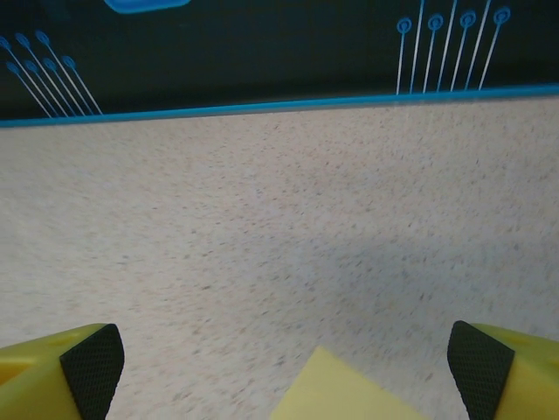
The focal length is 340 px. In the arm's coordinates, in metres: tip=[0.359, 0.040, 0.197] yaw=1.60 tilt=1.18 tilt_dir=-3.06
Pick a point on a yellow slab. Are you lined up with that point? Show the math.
Yellow slab: pixel (328, 391)
Spot straight below the gripper: below the picture
Offset right in the picture ≈ 0.006 m
Offset up in the picture ≈ 0.034 m
Picture right, in the arm's axes = (cos(yaw), sin(yaw)) = (cos(1.60), sin(1.60)) = (-0.029, 1.000)
Picture up, in the arm's axes = (-sin(yaw), cos(yaw)) = (-1.000, -0.029)
Move = offset right × picture right + offset up × picture up = 0.006 × (-0.029, 1.000) + 0.034 × (-1.000, -0.029) = (-0.034, 0.005) m
Goal = tip + move = (0.359, 0.040) + (-0.034, 0.005) = (0.325, 0.045) m
Distance to move = √((-0.034)² + 0.005²) = 0.034 m
Lined up (within 0.02 m)? 0.034 ≥ 0.02, so no
